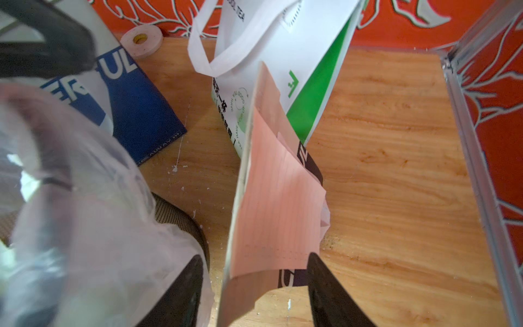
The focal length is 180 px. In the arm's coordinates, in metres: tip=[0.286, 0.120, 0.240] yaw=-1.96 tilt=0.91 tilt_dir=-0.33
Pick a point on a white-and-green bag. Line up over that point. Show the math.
White-and-green bag: at (298, 38)
Where the gripper would land: (257, 263)
Offset right in the picture ≈ 0.038 m
Offset up in the picture ≈ 0.176 m
Picture right, in the arm's axes = (cos(yaw), sin(yaw)) = (cos(-1.96), sin(-1.96)) = (-0.379, -0.925)
Picture up, in the arm's axes = (-sin(yaw), cos(yaw)) = (0.925, -0.379)
Move = offset right × picture right + offset up × picture up = 0.038 × (-0.379, -0.925) + 0.176 × (0.925, -0.379) = (0.148, -0.102) m
New position = tip + move = (0.286, 0.120) + (0.148, -0.102) = (0.434, 0.018) m
Distance to move = √(0.148² + (-0.102)²) = 0.180 m
Lined up to begin with (within 0.02 m)? 0.180 ≥ 0.02, so no
